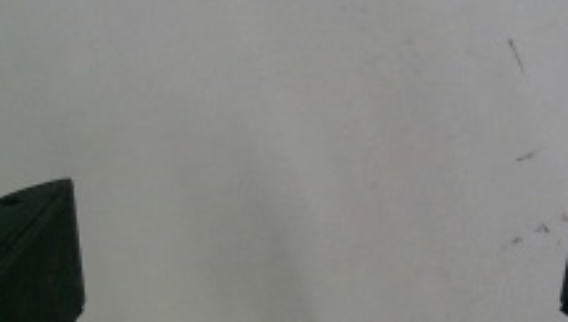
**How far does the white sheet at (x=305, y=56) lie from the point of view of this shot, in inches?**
8.7

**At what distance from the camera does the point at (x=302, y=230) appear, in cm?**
21.2

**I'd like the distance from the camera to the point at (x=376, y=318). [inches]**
8.2

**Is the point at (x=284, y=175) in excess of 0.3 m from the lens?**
No.

